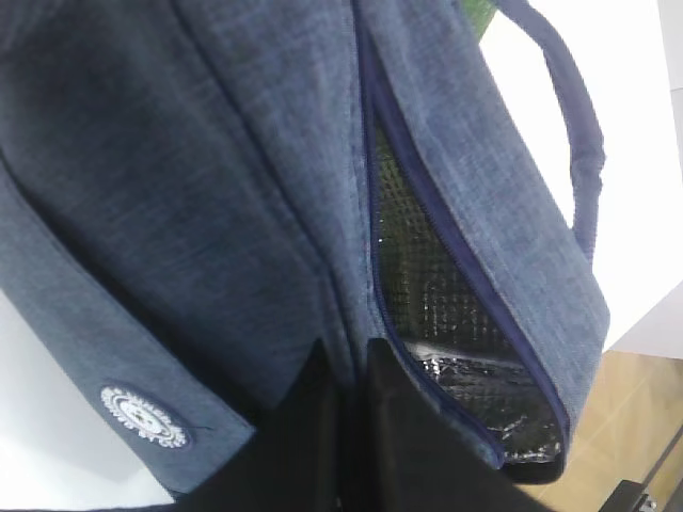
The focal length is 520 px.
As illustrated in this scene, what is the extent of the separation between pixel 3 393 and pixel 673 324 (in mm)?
1150

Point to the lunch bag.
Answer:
(193, 192)

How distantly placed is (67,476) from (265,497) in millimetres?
212

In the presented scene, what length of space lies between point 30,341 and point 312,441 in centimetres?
19.2

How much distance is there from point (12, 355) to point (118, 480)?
0.249ft

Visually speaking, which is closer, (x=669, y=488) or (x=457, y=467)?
(x=457, y=467)

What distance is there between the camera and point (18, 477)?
0.714 feet

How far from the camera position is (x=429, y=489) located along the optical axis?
0.07 meters

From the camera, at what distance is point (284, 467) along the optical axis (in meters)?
0.07

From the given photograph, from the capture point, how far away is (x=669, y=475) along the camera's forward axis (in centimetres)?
206.8

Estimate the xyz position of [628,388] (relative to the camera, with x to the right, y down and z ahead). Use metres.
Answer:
(0.975, 0.510, 1.805)

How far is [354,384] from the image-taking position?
97 millimetres

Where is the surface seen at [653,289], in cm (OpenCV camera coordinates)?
(37.9, 6.1, 64.4)

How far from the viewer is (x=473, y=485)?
6.6 centimetres

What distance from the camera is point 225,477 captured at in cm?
6.8

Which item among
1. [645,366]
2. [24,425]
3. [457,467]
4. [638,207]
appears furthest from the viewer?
[645,366]

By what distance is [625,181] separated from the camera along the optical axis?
0.59 metres

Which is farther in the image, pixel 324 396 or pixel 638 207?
pixel 638 207
